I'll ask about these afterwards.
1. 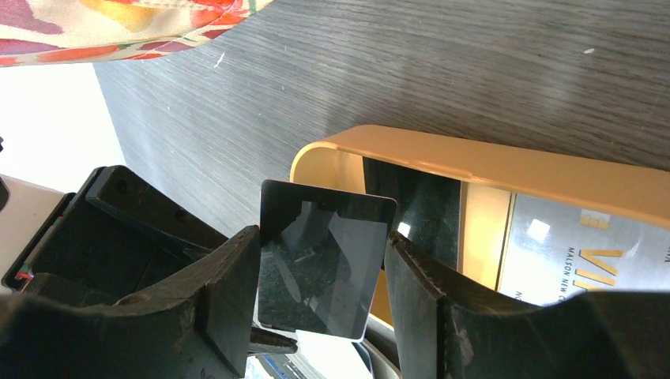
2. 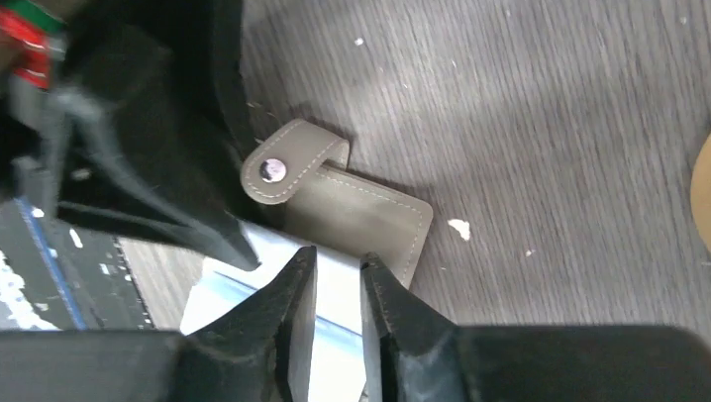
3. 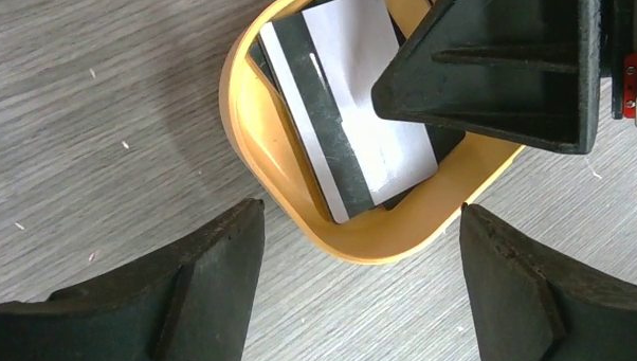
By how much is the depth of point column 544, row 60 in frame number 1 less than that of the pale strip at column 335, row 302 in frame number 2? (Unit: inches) 2.4 inches
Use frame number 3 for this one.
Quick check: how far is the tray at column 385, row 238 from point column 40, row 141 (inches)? 5.1 inches
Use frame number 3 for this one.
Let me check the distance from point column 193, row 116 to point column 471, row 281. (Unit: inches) 4.6 inches
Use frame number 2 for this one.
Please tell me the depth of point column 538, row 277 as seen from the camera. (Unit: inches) 6.6 inches
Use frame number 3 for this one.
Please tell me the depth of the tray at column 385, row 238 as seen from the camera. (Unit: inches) 7.3 inches
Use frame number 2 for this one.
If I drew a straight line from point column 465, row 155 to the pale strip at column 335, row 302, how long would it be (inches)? 3.2 inches
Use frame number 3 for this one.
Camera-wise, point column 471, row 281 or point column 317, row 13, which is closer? point column 471, row 281
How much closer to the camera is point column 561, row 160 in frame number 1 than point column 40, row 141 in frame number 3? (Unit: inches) 1.8 inches
